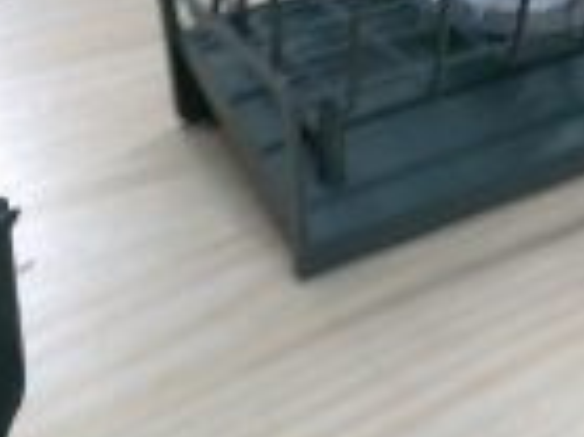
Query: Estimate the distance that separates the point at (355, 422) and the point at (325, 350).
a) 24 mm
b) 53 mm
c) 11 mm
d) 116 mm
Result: a
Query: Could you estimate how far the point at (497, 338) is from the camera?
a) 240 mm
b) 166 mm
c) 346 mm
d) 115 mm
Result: a
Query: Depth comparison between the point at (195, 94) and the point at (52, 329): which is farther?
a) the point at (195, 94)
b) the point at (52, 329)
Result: a
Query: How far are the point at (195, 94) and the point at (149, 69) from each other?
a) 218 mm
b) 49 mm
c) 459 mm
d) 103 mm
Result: b
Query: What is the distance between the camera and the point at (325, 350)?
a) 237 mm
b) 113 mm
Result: a
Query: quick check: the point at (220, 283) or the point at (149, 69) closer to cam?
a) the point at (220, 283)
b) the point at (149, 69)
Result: a
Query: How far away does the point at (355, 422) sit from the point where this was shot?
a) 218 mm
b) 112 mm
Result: a
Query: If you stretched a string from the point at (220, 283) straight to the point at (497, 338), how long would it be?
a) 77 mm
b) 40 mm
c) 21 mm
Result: a
